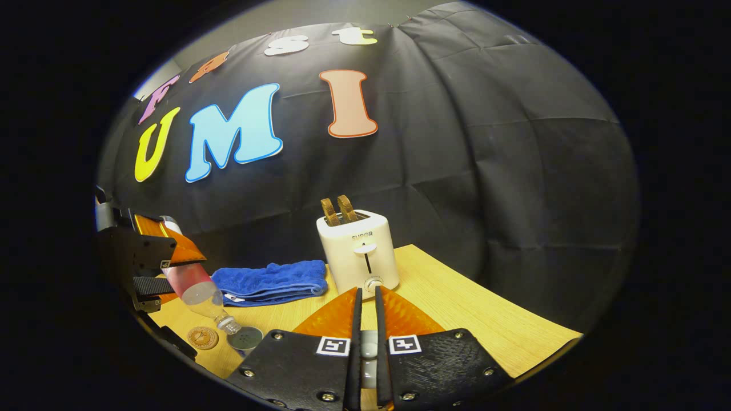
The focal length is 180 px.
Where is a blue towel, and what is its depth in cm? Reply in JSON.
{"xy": [277, 284], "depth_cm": 31.7}
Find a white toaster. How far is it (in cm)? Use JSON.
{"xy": [356, 241], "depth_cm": 26.4}
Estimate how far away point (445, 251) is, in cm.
49.5
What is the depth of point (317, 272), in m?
0.38
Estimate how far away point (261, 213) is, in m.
0.41
